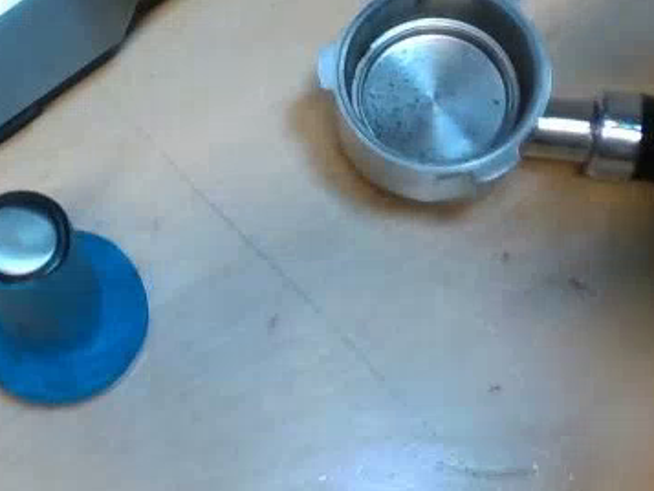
From the lens, the table seen at <385, 457> is about 12.3 inches away.
Of the blue tamper seen at <44, 303> and point <253, 279>, the more remote from the camera is point <253, 279>.
Point <488, 482> appears at a camera distance of 12.3 inches.
Point <625, 482> appears at a camera distance of 12.5 inches.
The camera is separated from point <369, 349> by 12.7 inches.
The camera sees point <647, 447> at a depth of 12.6 inches.
